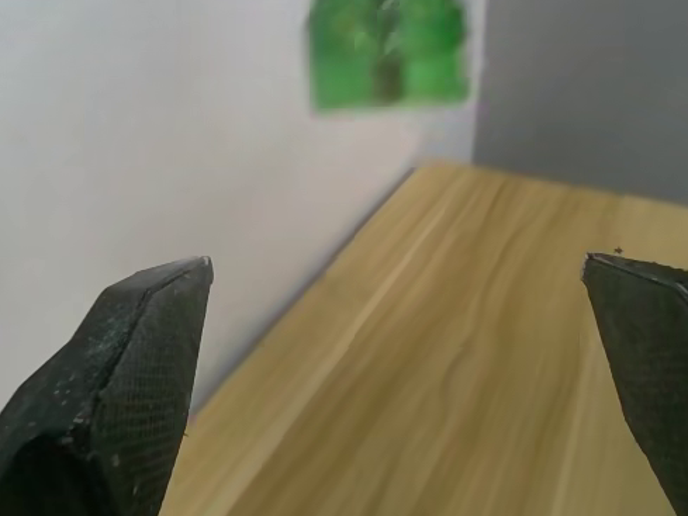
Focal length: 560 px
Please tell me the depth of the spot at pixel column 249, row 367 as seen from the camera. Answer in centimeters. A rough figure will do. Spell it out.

Thirty-five centimetres.

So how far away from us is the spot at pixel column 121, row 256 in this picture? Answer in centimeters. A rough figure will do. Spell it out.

Twenty-five centimetres.

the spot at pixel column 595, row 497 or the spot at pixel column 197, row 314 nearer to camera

The spot at pixel column 197, row 314.

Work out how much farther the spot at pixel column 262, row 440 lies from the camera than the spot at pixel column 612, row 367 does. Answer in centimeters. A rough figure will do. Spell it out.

Twenty-one centimetres.

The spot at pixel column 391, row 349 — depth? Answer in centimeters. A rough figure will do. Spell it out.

Thirty-five centimetres.

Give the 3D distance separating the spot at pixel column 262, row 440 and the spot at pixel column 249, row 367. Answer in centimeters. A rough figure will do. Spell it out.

Six centimetres.

